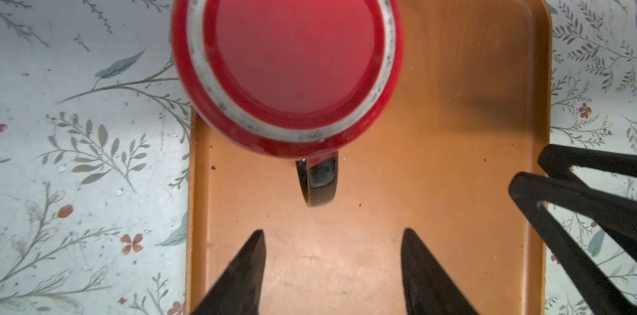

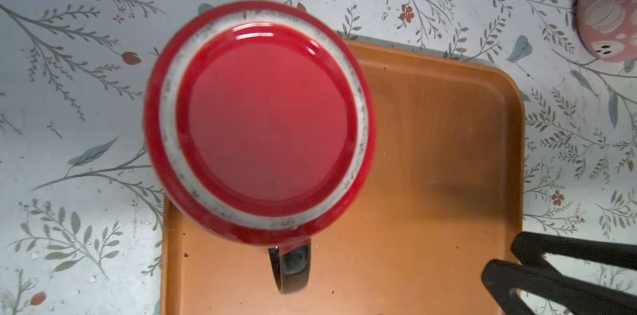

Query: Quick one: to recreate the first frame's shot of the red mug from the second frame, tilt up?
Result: No
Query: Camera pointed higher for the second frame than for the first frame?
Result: Yes
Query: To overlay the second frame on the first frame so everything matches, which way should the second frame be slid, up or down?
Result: Up
